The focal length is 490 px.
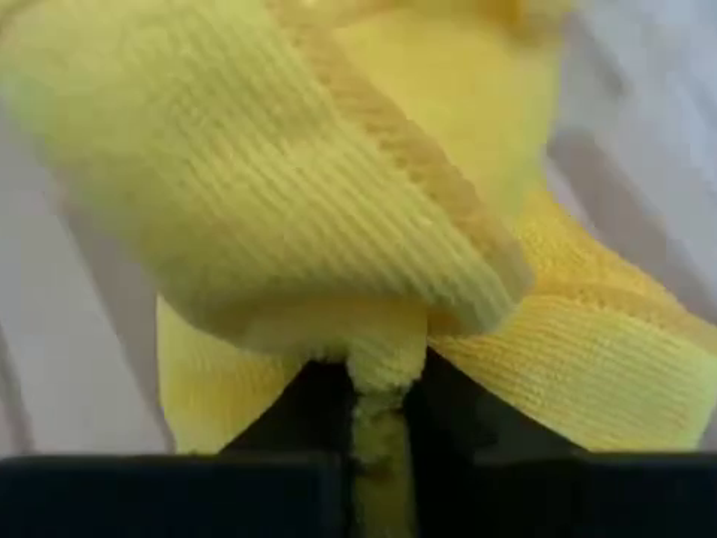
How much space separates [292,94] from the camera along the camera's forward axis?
0.070 m

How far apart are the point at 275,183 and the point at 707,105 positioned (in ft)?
1.257

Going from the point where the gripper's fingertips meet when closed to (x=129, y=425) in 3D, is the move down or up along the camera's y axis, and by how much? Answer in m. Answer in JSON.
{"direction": "down", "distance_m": 0.055}

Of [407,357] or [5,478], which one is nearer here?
[5,478]

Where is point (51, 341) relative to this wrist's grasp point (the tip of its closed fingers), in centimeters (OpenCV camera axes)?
(-15.4, 1.7, 11.7)

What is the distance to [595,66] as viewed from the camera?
0.337m

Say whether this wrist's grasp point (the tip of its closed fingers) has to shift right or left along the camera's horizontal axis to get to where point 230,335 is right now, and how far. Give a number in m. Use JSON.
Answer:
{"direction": "left", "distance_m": 0.026}

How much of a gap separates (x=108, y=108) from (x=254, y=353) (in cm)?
4.6

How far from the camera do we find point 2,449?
208mm

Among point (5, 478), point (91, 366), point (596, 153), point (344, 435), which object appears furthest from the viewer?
point (596, 153)

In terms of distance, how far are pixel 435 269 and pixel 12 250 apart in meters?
0.250

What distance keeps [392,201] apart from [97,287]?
0.216 metres

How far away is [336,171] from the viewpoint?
0.235 ft

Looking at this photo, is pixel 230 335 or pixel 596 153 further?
pixel 596 153

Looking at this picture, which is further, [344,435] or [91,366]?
[91,366]

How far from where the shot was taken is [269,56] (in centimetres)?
6.9

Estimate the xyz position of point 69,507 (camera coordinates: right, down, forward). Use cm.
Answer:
(-2.1, 1.8, 3.4)

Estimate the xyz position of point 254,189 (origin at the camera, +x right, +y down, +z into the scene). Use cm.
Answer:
(-1.6, -1.2, 7.2)

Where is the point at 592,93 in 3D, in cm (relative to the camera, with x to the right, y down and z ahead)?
(15.4, -11.6, 32.9)

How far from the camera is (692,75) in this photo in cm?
34.9

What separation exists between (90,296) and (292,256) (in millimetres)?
206

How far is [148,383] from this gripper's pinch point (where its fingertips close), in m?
0.165

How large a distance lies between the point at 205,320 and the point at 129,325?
18.0 cm

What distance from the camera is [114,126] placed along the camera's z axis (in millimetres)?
71

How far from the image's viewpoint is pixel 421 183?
0.074 meters

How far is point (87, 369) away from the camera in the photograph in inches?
8.87

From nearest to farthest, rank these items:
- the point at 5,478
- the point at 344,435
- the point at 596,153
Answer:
the point at 5,478
the point at 344,435
the point at 596,153
